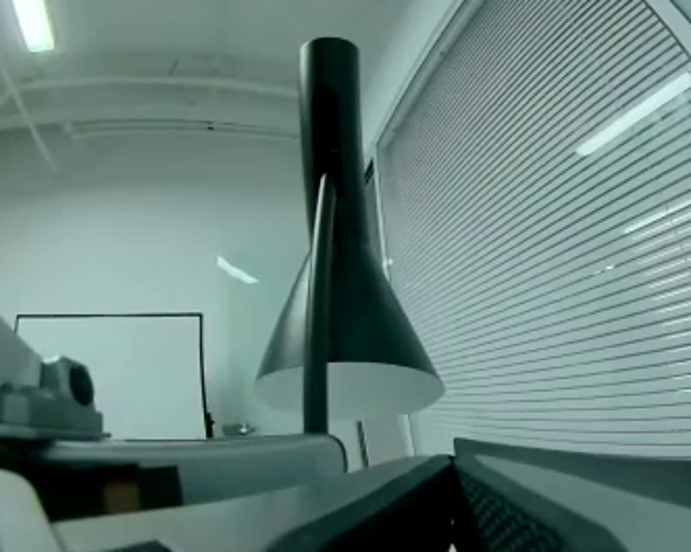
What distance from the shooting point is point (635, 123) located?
1.169 feet

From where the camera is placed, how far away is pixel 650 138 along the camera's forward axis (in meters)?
0.331

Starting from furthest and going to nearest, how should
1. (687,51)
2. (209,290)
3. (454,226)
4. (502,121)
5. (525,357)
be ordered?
(209,290) → (454,226) → (502,121) → (525,357) → (687,51)

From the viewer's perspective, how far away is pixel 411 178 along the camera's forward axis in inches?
46.99

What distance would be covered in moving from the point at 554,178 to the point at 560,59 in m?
0.279

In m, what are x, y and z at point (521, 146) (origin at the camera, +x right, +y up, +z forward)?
(0.383, 0.315, 0.629)

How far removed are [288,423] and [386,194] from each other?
1392 mm

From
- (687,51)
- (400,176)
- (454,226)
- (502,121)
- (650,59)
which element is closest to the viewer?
(687,51)

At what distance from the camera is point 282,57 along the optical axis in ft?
7.307

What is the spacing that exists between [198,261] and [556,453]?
7.400ft

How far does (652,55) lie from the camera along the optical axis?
0.308m

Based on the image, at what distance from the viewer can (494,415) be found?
2.248 feet

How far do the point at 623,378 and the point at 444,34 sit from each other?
1209 mm

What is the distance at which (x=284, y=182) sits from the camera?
2493 mm

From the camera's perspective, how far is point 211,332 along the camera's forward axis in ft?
6.663

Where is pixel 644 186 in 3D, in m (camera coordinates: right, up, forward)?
(0.457, 0.165, 0.346)

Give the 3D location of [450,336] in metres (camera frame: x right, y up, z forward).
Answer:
(0.307, -0.181, 0.893)

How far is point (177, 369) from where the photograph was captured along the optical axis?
1.446m

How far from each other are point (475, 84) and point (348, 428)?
1.888m

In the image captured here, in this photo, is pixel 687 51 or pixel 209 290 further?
pixel 209 290

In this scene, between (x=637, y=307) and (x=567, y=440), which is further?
(x=567, y=440)

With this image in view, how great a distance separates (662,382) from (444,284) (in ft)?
2.225
